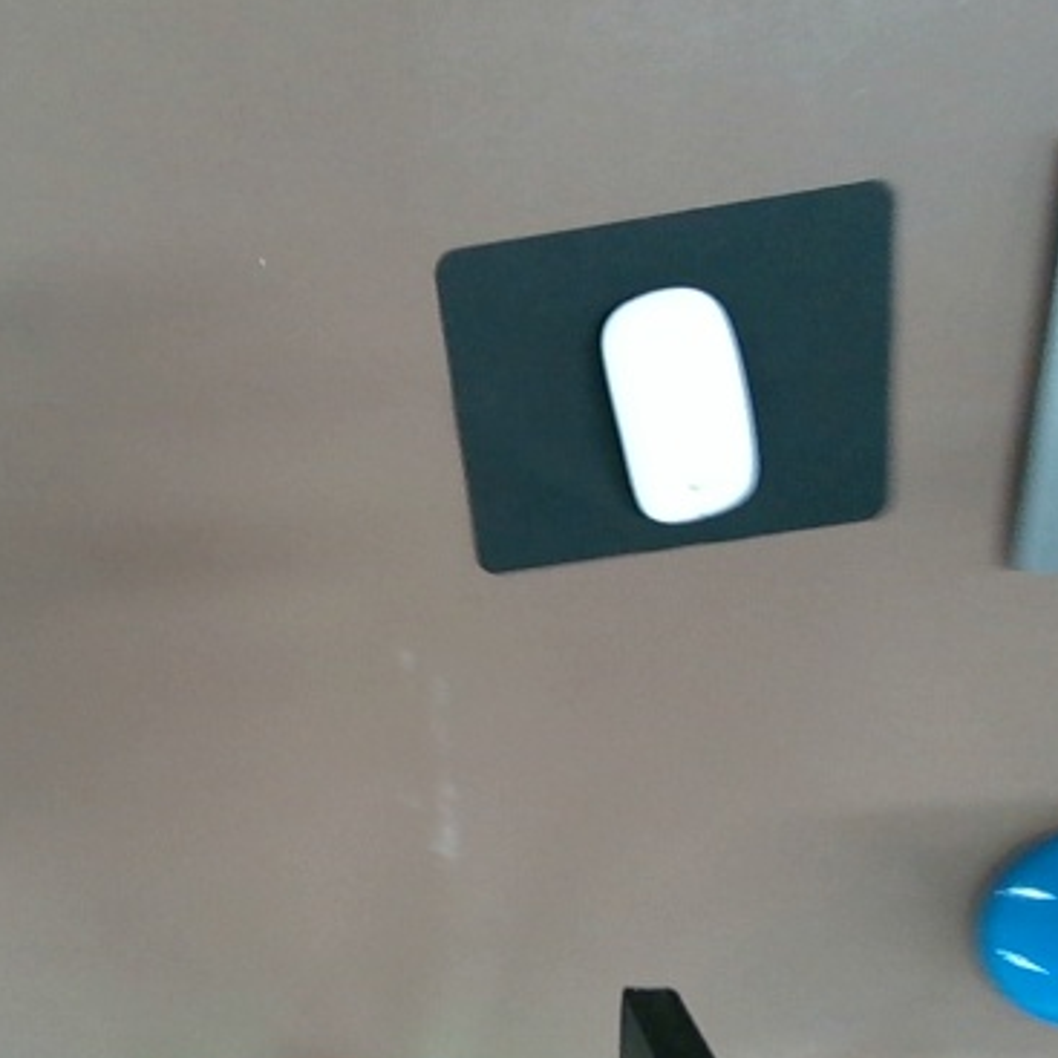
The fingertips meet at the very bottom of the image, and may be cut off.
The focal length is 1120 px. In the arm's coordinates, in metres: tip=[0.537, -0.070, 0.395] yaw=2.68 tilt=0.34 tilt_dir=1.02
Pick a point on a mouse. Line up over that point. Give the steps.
Mouse: pixel (678, 405)
Spot straight below the gripper: (367, 366)
Gap right in the picture: about 0.147 m
Gap up in the picture: about -0.019 m
Picture right, in the arm's axes = (cos(yaw), sin(yaw)) = (cos(2.68), sin(2.68)) = (-0.895, 0.445)
Picture up, in the arm's axes = (-sin(yaw), cos(yaw)) = (-0.445, -0.895)
Move = gap right * picture right + gap up * picture up = 0.147 * (-0.895, 0.445) + (-0.019) * (-0.445, -0.895) = (-0.123, 0.082) m
Goal = tip + move = (0.537, -0.070) + (-0.123, 0.082) = (0.414, 0.012) m
Distance to move = sqrt((-0.123)^2 + 0.082^2) = 0.148 m
Lined up already (within 0.02 m)? 0.148 >= 0.02, so no
